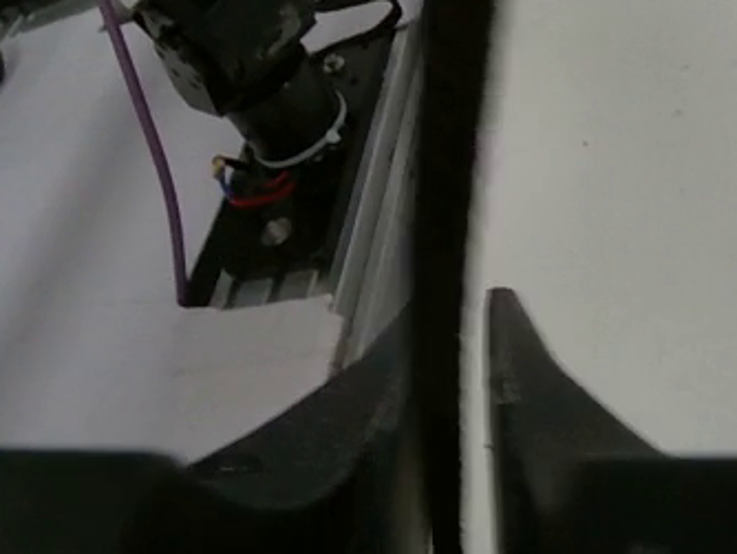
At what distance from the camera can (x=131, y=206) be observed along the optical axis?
2.081 ft

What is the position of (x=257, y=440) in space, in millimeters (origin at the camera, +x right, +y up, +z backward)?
(-10, -16, -88)

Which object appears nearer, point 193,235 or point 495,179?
point 495,179

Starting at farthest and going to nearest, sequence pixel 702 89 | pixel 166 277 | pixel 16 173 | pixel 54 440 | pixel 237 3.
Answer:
pixel 16 173 > pixel 166 277 > pixel 54 440 > pixel 237 3 > pixel 702 89

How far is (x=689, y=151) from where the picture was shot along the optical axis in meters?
0.404

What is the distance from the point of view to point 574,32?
0.507 meters

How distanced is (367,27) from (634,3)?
0.668 ft

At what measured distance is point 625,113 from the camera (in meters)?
0.442

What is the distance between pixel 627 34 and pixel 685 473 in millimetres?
492

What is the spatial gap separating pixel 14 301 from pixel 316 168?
0.243m

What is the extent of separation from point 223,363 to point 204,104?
0.141m

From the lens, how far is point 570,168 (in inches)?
17.24

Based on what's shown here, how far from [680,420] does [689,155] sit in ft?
0.466

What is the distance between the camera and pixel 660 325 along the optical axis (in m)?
0.355

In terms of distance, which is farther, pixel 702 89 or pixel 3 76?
pixel 3 76

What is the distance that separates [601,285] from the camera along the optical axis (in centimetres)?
38.3

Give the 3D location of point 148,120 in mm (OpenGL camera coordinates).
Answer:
(-118, 86, -491)

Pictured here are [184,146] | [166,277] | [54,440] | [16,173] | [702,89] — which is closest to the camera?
[702,89]

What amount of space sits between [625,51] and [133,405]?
1.101 ft

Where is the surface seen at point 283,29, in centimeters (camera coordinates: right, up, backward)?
(-4.5, 13.3, -46.7)

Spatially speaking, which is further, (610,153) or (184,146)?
(184,146)

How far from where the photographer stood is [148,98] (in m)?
0.723

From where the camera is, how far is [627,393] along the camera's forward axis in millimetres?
344
